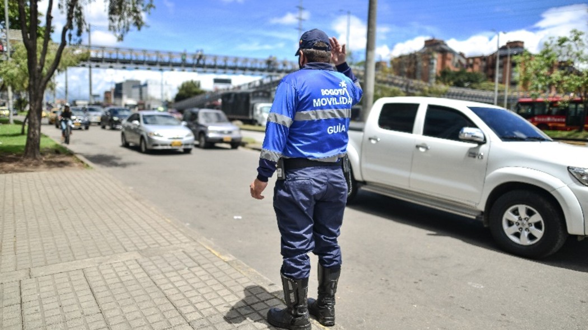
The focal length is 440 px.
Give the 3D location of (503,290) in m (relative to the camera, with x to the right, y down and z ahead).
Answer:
(2.02, 1.21, 4.25)

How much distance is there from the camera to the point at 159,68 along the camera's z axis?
199 feet

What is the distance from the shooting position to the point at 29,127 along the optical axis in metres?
11.3

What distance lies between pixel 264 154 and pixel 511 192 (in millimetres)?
3709

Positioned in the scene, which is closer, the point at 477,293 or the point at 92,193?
the point at 477,293

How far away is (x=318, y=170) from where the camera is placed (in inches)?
121

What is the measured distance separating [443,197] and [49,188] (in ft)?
23.0

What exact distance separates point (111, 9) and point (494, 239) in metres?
11.4

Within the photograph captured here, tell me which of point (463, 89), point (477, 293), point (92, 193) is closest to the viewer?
point (477, 293)

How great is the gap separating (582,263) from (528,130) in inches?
77.0

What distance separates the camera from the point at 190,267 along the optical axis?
14.2ft

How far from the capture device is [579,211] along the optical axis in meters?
4.70

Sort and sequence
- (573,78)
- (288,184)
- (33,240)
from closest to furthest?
(288,184) < (33,240) < (573,78)

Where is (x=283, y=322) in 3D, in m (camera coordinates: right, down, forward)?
(-0.07, 1.13, 3.16)

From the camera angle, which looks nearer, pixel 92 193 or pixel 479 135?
pixel 479 135

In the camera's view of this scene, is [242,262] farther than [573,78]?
No

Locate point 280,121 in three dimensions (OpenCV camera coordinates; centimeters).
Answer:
(-9, -30, 301)

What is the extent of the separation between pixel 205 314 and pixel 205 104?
66.6 metres

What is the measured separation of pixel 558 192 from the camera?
191 inches

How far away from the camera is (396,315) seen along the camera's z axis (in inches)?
146

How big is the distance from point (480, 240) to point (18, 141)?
15.1 metres

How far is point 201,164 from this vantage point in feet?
43.5

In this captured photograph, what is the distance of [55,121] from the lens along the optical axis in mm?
35062
